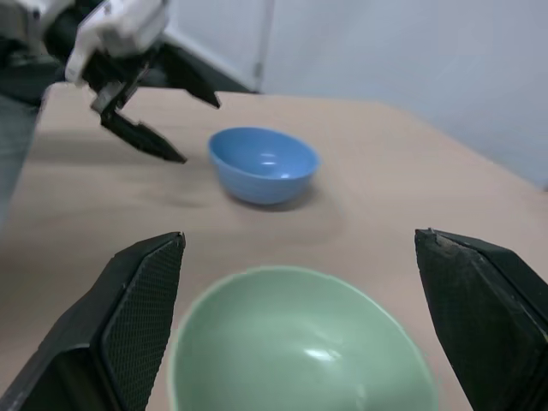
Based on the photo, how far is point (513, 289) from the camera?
0.212ft

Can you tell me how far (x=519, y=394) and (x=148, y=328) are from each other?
74mm

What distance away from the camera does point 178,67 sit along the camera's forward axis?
32.2 cm

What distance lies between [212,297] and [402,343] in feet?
0.411

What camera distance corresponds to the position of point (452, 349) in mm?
80

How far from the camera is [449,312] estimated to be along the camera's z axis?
0.082 meters

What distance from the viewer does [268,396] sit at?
217 millimetres

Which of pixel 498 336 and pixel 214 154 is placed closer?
pixel 498 336

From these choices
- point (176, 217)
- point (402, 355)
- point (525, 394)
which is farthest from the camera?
point (176, 217)

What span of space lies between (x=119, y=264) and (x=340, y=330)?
202 millimetres

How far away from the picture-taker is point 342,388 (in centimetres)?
22.7

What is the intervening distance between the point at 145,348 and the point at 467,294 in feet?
0.234

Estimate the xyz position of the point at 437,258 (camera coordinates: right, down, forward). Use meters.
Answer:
(0.044, 0.014, 0.088)

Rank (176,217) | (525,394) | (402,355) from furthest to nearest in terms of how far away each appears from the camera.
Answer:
(176,217)
(402,355)
(525,394)

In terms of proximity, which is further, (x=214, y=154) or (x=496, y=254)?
(x=214, y=154)

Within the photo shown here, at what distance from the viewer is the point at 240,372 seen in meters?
0.221

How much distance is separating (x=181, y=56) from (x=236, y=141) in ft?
0.376

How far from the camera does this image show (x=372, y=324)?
0.230 m

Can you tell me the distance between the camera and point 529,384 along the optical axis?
0.198ft

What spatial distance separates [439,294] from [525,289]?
24mm

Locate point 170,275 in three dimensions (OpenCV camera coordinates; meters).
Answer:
(-0.026, 0.019, 0.090)

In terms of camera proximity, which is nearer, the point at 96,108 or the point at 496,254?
the point at 496,254

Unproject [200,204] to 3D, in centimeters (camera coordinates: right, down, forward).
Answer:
(-7.4, -0.1, 36.4)
